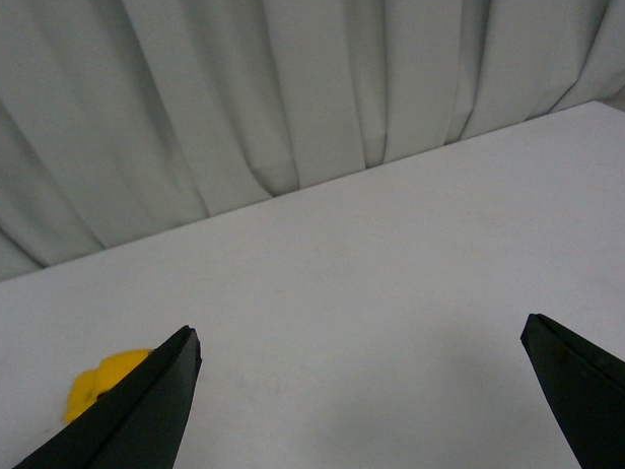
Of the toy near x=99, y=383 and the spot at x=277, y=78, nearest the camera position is the toy near x=99, y=383.
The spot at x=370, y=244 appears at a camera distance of 46 cm.
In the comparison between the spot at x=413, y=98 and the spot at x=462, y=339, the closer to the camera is the spot at x=462, y=339.
